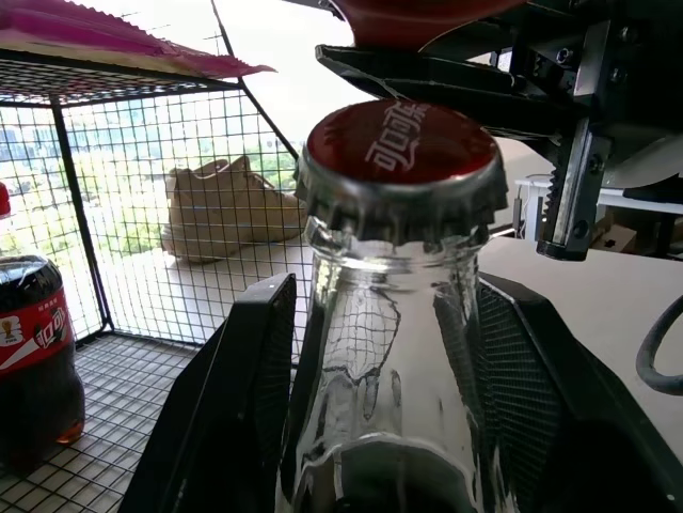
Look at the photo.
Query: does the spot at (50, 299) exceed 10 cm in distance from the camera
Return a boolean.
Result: true
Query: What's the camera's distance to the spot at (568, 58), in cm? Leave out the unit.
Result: 12.7
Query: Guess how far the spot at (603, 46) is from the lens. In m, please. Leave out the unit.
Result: 0.114
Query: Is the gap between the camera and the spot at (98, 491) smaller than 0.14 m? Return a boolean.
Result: false
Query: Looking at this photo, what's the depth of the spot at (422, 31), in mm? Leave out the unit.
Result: 98
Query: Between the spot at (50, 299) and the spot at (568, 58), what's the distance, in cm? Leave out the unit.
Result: 25.3
